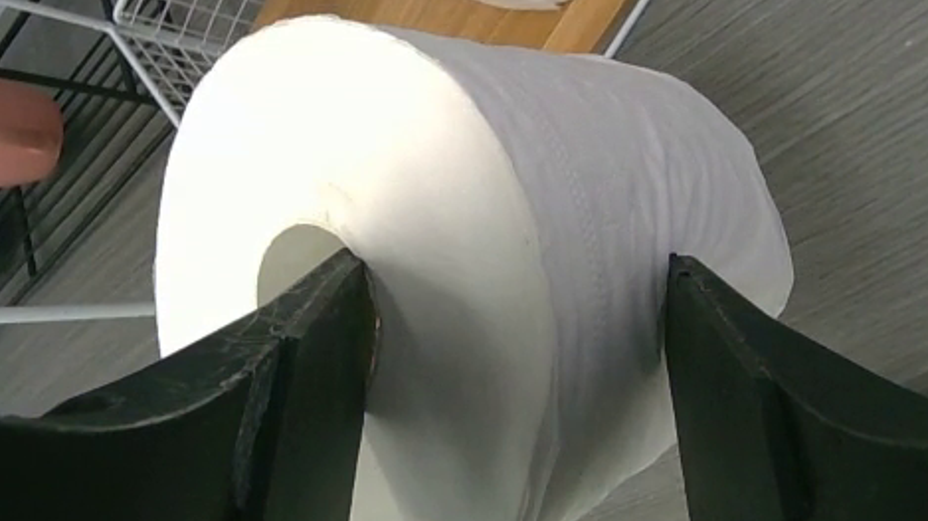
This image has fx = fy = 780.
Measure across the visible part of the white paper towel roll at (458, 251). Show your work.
Physical size ≈ 10.1 cm
Edge pixels: (299, 21), (619, 483)
Apparent size = √((619 − 299)² + (483 − 21)²) = 562 px
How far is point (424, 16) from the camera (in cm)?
34.6
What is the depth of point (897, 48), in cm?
25.3
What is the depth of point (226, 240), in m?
0.152
